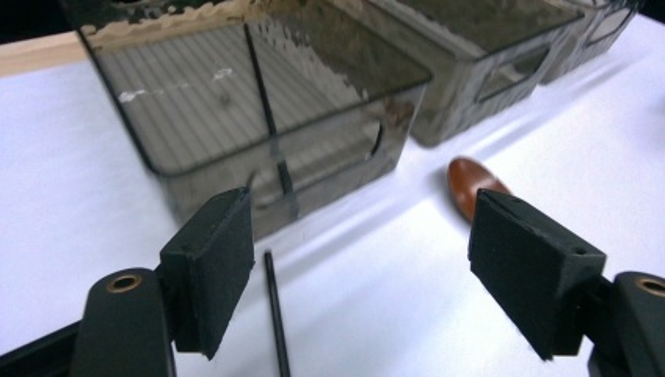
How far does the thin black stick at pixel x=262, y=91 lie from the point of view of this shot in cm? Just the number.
28.6
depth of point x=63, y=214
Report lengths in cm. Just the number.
20.3
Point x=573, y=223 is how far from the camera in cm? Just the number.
23.8
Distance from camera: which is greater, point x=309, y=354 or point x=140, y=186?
point x=140, y=186
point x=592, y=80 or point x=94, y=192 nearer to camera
point x=94, y=192
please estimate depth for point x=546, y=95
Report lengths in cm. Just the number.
33.9
